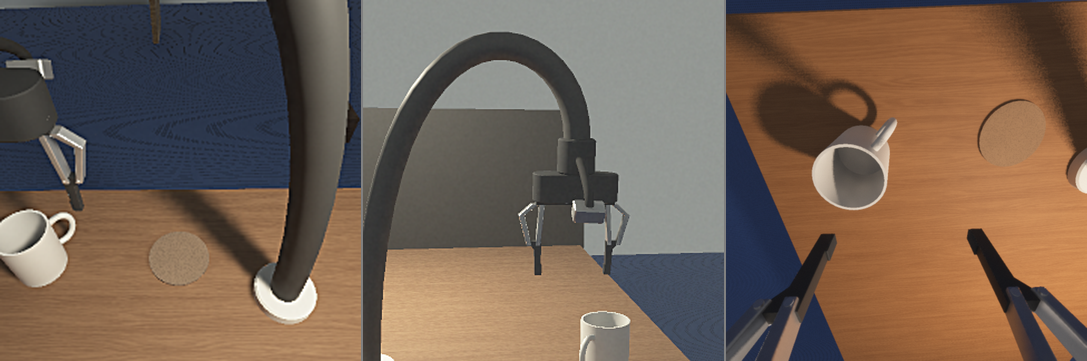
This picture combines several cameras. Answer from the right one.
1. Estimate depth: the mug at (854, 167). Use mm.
About 299 millimeters
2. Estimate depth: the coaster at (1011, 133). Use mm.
About 287 millimeters
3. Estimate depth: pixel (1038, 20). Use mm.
About 228 millimeters
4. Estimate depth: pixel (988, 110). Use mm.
About 273 millimeters
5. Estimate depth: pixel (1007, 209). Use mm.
About 358 millimeters
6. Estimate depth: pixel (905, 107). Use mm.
About 266 millimeters
